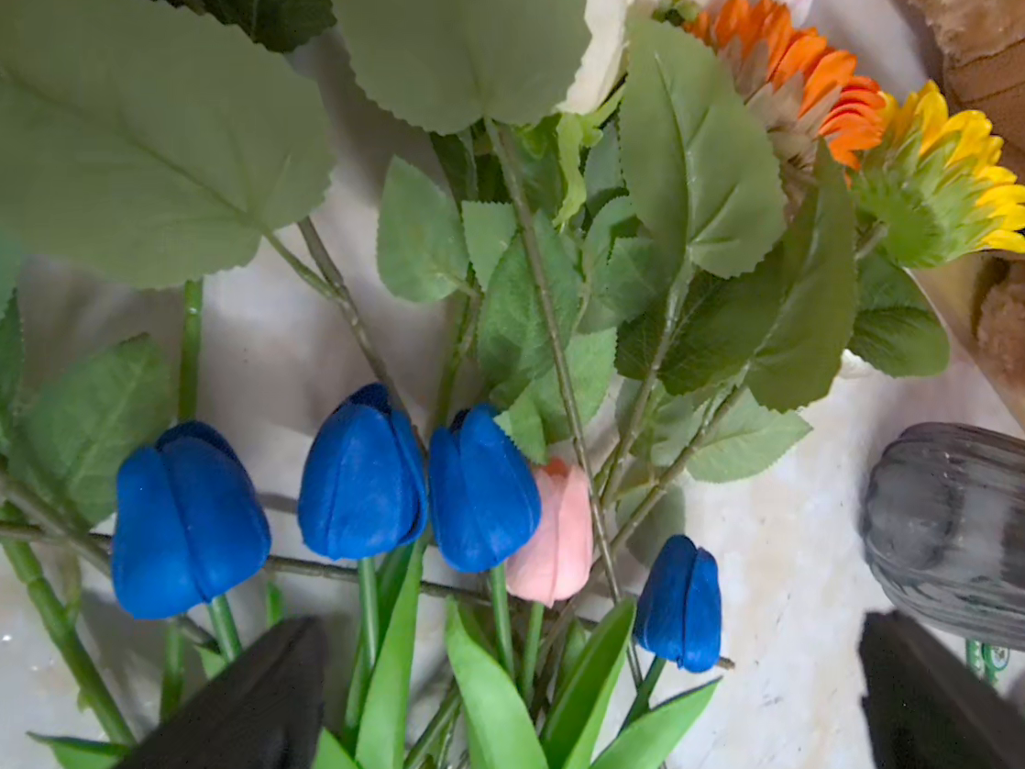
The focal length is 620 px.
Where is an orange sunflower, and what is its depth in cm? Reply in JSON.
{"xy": [798, 82], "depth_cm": 22.9}
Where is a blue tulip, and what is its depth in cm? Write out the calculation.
Position in the image: (192, 529)
Edge pixels: (141, 449), (211, 598)
Apparent size = √((211 − 141)² + (598 − 449)²) = 165 px
True size ≈ 3.9 cm
Depth = focal length × true size ÷ apparent size = 620 × 3.9 ÷ 165 = 14.7 cm
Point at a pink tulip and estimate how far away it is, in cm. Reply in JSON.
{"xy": [547, 571], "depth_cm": 20.5}
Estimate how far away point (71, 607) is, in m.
0.173
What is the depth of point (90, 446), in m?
0.163
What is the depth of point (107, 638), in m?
0.182
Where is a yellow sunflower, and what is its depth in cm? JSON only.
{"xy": [932, 184], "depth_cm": 25.2}
